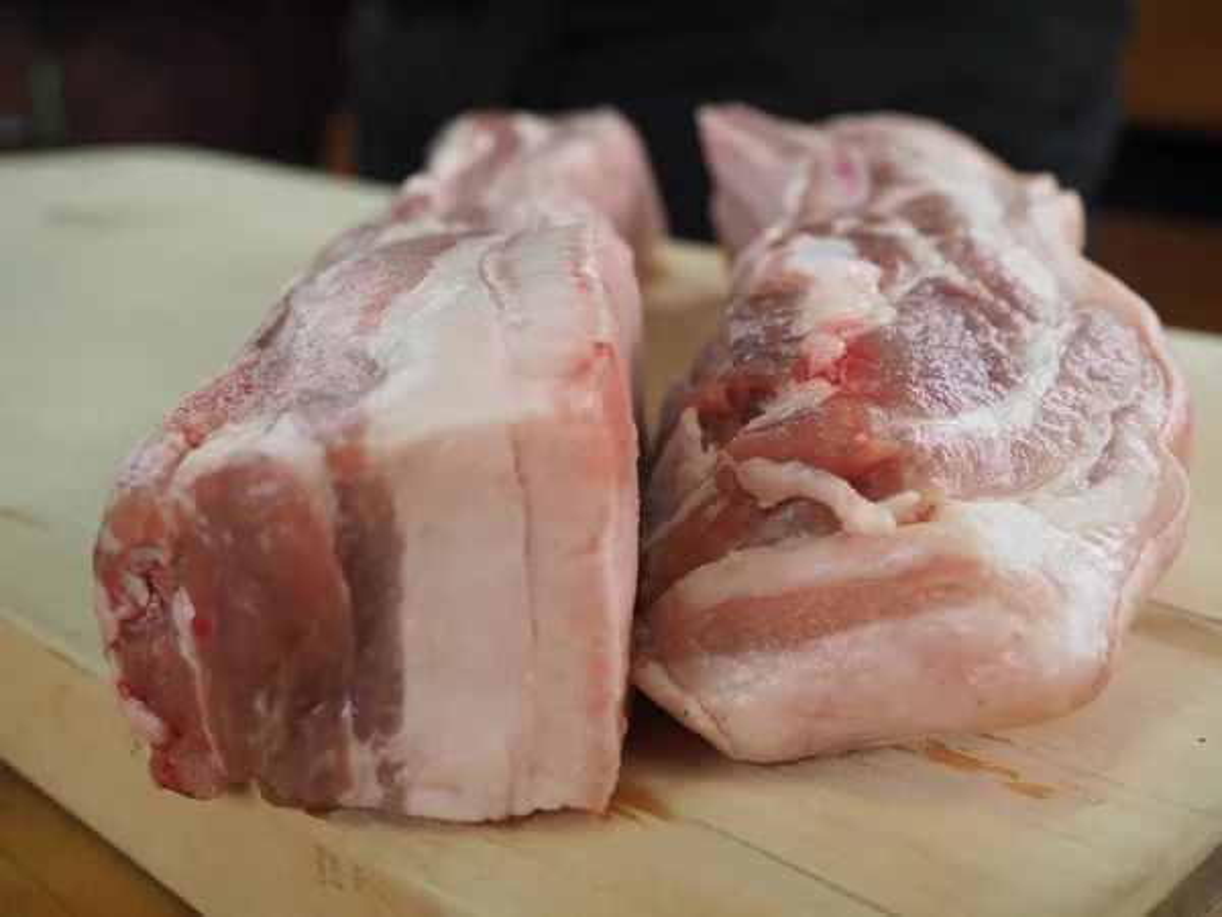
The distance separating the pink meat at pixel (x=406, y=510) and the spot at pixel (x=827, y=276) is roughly 153 mm.
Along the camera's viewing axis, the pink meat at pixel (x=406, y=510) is 408 mm out.
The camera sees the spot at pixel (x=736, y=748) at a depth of 437 mm.
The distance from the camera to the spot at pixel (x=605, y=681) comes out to 420 mm.
